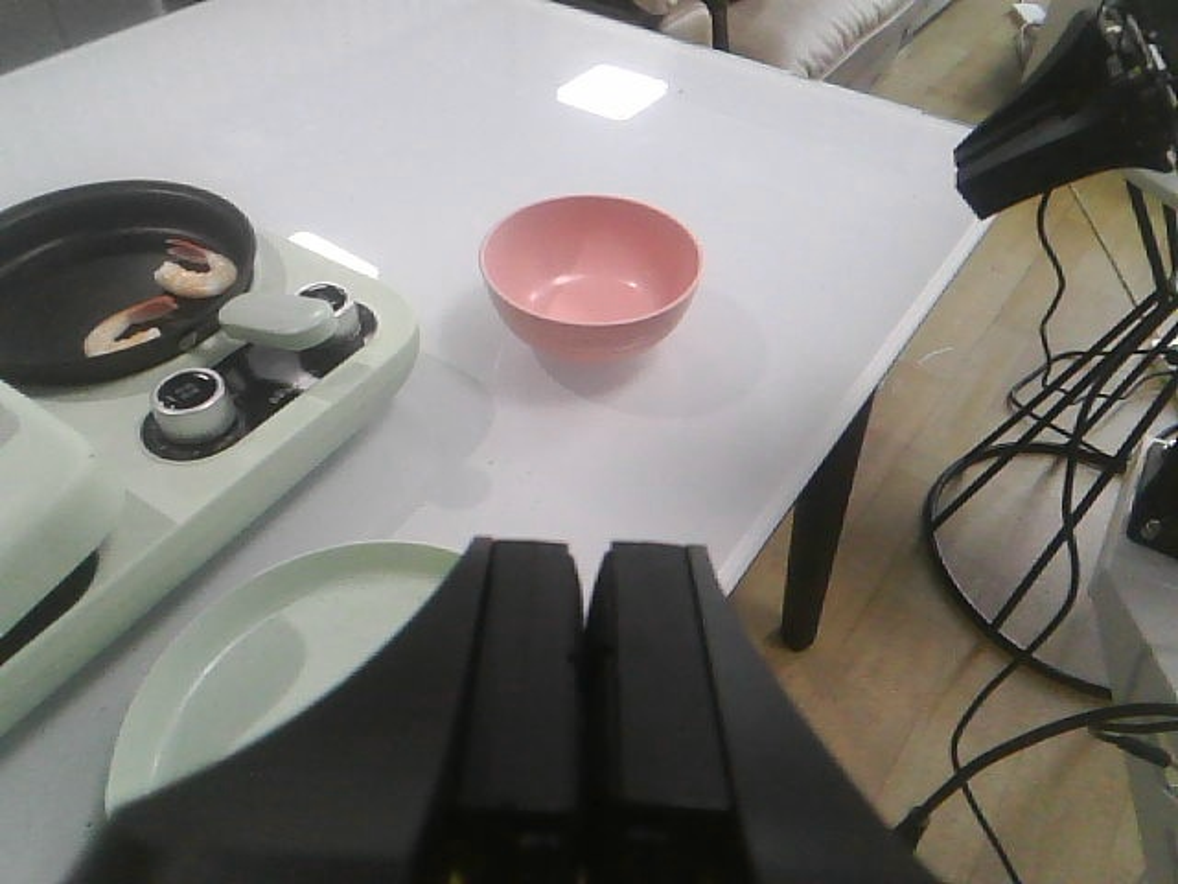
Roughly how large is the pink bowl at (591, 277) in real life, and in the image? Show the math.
Actual size ≈ 12.9 cm
Opposite edges: (485, 277), (698, 277)
Size in pixels = 698 - 485 = 213 px
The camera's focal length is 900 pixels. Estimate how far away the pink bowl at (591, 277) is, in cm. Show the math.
Distance = focal length × actual size / size in pixels = 900 × 12.9 / 213 = 54.5 cm
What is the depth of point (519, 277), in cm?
56.6
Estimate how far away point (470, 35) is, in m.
0.909
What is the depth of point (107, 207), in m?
0.543
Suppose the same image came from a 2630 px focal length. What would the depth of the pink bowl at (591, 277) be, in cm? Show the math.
Distance = focal length × actual size / size in pixels = 2630 × 12.9 / 213 = 159.3 cm
